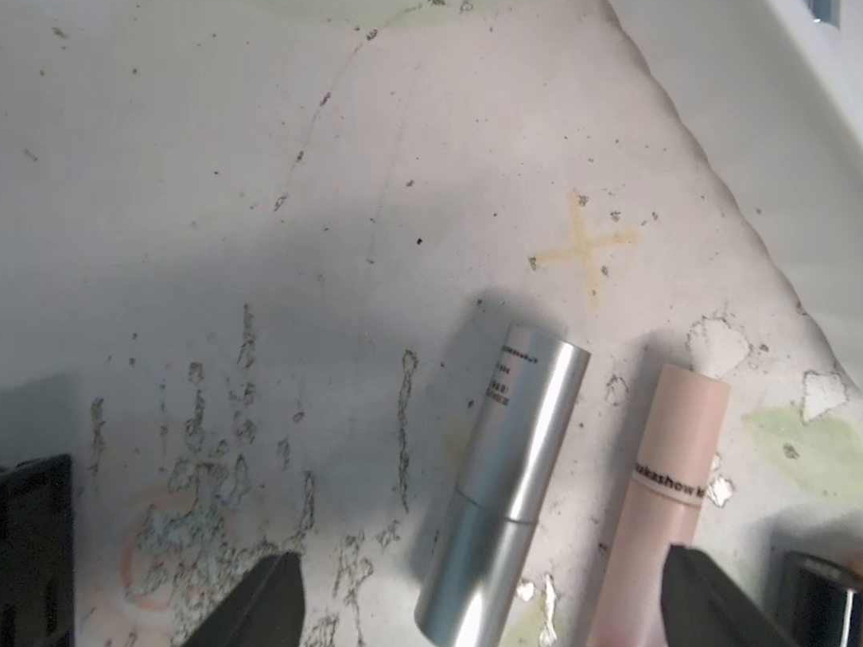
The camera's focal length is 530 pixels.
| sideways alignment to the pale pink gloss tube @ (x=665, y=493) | Right 4.8 cm |
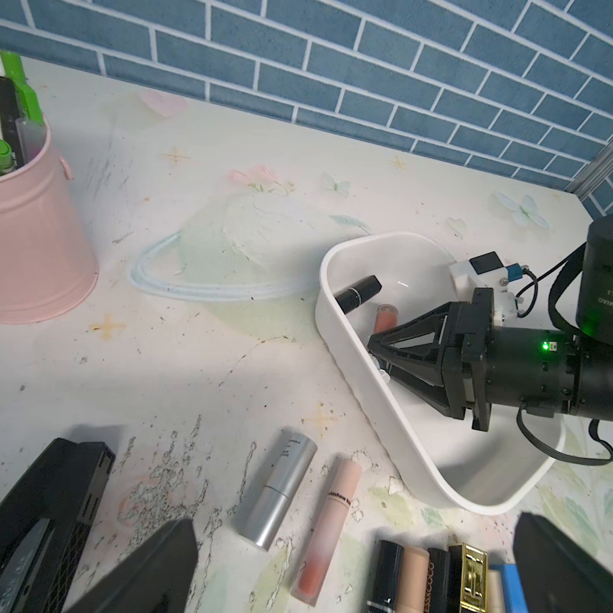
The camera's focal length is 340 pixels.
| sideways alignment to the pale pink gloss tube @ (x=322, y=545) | Left 2.3 cm |
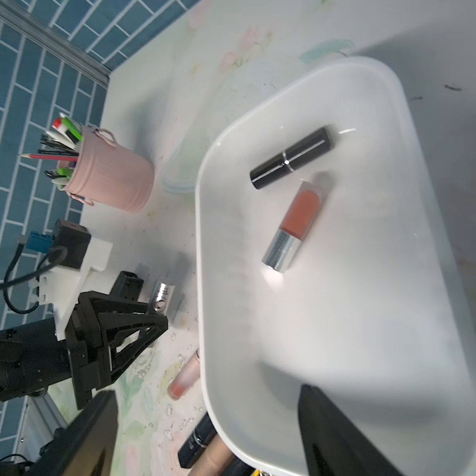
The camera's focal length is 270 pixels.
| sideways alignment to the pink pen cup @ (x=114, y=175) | Left 13.1 cm |
